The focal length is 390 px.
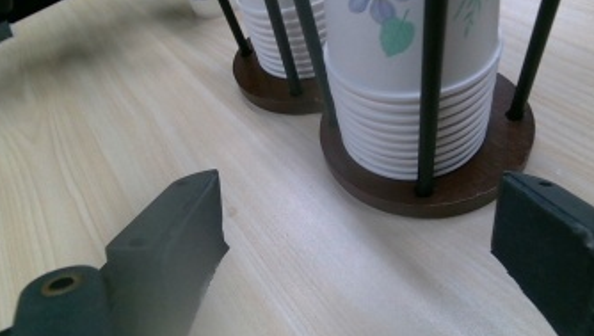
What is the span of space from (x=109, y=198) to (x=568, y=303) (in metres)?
0.231

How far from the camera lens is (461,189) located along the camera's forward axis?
0.166m

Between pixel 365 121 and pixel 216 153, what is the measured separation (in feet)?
0.359

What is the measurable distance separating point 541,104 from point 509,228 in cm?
14.4

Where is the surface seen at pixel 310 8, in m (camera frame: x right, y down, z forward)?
(0.006, -0.065, 0.157)

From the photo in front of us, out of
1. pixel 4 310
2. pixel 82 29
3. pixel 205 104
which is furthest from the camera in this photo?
pixel 82 29

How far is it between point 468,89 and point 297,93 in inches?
4.42

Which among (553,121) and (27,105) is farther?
(27,105)

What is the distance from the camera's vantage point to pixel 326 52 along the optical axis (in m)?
0.164

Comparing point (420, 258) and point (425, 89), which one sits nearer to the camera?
point (425, 89)

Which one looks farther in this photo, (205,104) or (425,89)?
(205,104)

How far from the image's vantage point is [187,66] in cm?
30.6

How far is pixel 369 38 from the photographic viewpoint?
0.423 feet

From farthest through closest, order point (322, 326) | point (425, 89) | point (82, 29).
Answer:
point (82, 29), point (322, 326), point (425, 89)

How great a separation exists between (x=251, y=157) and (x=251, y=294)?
0.082 meters

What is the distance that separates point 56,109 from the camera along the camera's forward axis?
31.2cm

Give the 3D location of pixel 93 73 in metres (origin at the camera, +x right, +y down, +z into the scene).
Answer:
(-0.170, -0.079, 0.334)

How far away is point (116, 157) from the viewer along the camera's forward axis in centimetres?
25.8

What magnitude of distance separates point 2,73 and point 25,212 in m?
0.202

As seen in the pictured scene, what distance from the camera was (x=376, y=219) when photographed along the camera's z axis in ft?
0.595

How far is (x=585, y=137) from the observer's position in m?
0.179

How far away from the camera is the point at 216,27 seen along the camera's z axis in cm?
33.4

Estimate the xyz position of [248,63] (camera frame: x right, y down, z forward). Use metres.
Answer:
(-0.033, -0.072, 0.267)
